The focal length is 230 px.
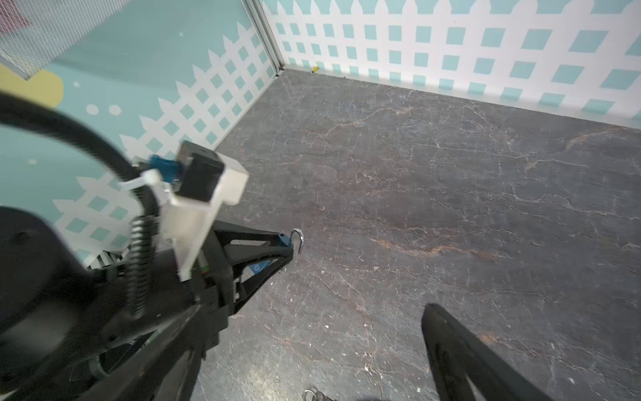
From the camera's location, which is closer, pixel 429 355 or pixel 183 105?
pixel 429 355

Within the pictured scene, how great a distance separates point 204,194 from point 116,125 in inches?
21.51

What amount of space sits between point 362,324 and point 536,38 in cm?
50.8

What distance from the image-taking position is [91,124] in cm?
47.2

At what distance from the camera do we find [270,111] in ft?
2.101

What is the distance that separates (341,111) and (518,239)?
16.22 inches

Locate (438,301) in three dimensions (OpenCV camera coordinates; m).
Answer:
(0.165, 0.132, 0.324)

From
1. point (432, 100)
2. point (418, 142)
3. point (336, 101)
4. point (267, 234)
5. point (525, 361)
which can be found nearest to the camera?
point (267, 234)

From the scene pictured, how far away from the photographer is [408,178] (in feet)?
1.377

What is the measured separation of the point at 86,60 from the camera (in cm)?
43.3

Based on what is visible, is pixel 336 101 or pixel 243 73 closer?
pixel 336 101

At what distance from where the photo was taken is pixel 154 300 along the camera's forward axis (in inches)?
6.54

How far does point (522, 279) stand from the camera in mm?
309

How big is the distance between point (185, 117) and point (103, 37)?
20.9 centimetres

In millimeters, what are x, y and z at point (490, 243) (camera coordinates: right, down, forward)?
(248, 58, 337)

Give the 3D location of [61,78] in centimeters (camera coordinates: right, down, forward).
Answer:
(-50.1, -22.0, 41.6)

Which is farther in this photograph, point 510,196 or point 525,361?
point 510,196

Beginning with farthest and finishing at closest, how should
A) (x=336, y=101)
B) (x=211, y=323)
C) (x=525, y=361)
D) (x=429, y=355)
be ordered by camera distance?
(x=336, y=101) → (x=525, y=361) → (x=211, y=323) → (x=429, y=355)

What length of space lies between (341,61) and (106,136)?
0.605m

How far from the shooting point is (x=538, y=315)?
0.948 ft

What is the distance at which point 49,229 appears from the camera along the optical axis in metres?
0.108

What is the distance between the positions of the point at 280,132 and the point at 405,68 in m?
0.338

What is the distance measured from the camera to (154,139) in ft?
1.892
